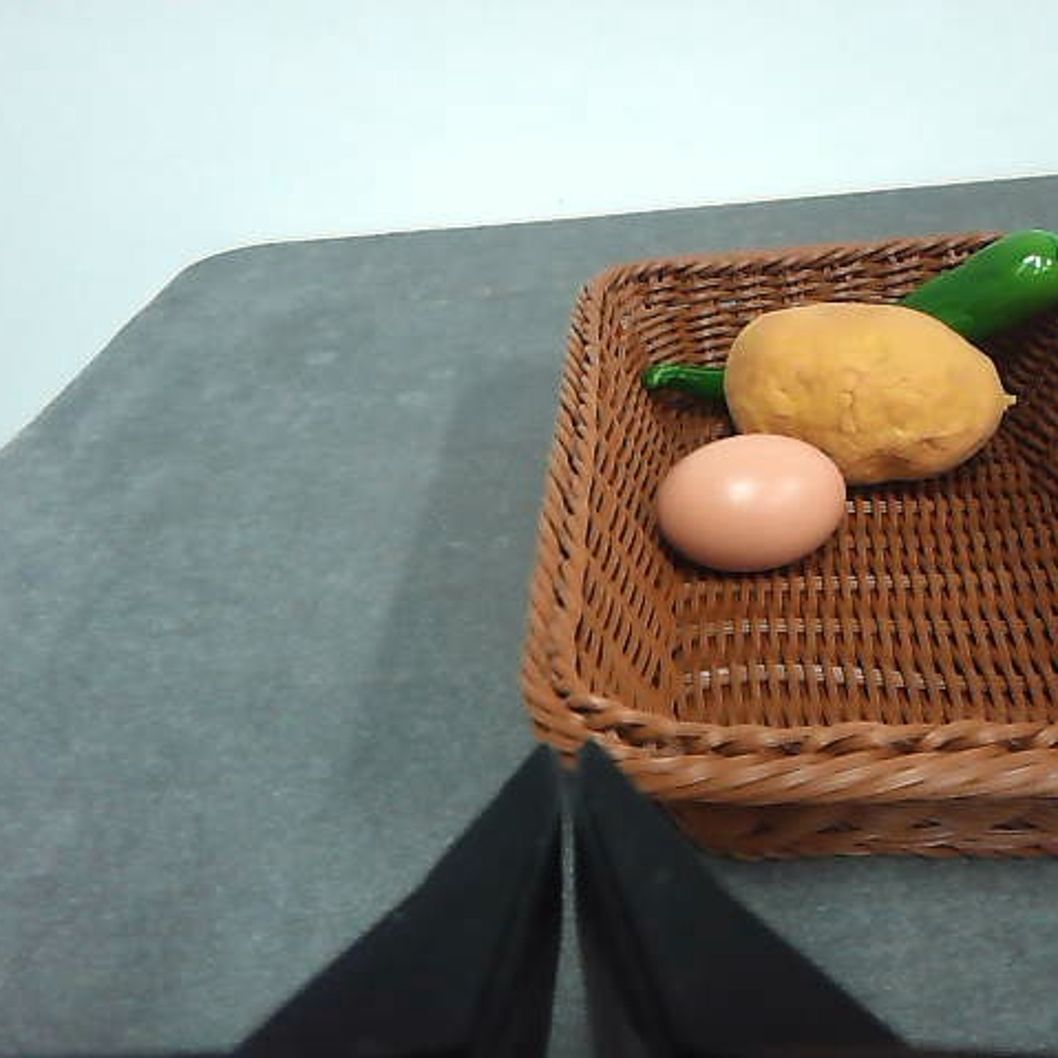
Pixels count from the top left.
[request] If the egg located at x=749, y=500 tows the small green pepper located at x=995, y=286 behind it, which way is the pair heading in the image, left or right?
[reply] left
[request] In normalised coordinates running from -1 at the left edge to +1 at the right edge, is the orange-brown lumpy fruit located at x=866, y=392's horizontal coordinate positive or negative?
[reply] positive
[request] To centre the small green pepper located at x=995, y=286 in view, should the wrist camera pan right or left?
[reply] right
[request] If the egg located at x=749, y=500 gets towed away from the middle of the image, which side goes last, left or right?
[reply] left
